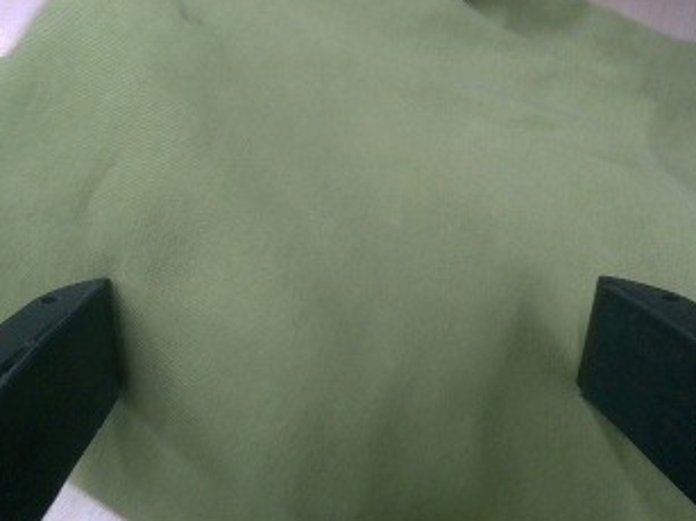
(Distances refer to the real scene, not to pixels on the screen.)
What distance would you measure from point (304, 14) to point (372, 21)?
2.1 cm

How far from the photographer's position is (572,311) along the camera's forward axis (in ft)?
0.375

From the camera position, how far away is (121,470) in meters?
0.098

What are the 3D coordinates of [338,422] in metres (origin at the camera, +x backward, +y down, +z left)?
(-0.099, 0.033, 0.002)

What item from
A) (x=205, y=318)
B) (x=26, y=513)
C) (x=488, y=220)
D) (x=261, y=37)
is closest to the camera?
(x=26, y=513)

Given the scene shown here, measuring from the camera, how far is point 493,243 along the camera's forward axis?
119 mm

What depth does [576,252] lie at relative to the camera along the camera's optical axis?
0.400ft

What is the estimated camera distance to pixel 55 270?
0.356 ft

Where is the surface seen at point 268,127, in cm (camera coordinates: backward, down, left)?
(-12.6, -3.4, 2.1)

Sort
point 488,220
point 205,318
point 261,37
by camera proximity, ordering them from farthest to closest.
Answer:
point 261,37, point 488,220, point 205,318

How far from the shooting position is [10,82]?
0.409 ft

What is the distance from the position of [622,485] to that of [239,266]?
3.54 inches

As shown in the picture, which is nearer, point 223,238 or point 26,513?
point 26,513

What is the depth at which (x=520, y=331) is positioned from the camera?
111 mm

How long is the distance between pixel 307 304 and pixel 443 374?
3.2cm

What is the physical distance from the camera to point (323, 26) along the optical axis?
15.2 centimetres

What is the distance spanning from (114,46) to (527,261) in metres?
0.119

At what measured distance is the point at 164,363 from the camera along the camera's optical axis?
99 millimetres

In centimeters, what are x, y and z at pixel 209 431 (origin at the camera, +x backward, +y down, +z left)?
(-9.7, 3.5, 2.8)

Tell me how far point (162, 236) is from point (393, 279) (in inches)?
2.06

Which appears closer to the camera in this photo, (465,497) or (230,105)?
(465,497)

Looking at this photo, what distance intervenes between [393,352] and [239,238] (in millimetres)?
41
